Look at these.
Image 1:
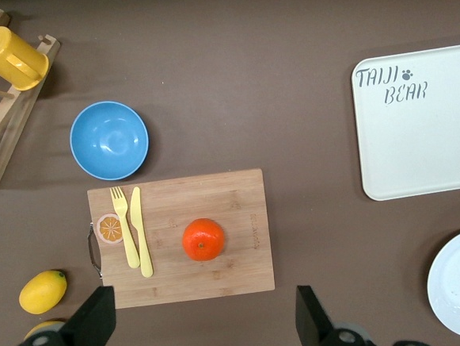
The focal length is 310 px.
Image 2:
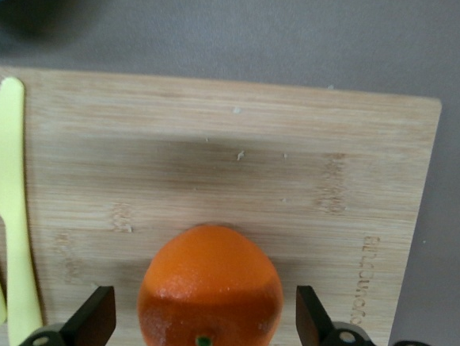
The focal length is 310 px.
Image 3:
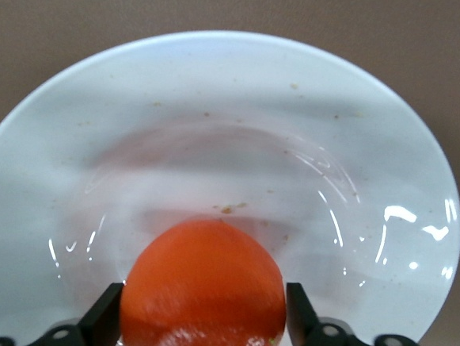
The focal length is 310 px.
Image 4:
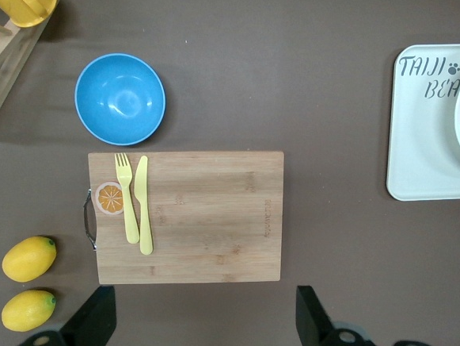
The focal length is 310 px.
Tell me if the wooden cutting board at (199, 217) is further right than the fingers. No.
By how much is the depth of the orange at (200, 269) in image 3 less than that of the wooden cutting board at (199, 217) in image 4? 41.6 centimeters.
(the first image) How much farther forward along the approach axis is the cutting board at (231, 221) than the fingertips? 41.1 centimeters.
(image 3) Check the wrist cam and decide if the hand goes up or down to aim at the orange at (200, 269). Up.
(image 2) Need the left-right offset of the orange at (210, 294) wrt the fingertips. 0.3 centimeters right.
